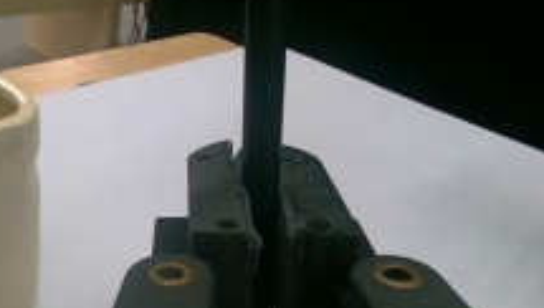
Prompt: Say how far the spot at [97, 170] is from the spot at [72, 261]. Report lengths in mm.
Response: 93 mm

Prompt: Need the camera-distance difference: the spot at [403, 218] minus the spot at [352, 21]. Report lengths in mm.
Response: -695 mm

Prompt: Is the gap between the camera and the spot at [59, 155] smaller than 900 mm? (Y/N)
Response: Y

